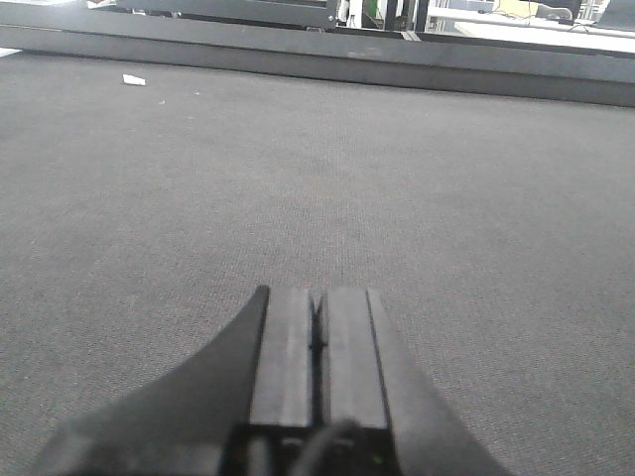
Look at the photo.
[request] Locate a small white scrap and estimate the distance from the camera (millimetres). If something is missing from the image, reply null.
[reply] 134,79, 774 millimetres
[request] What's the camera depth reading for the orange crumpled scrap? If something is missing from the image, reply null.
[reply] null
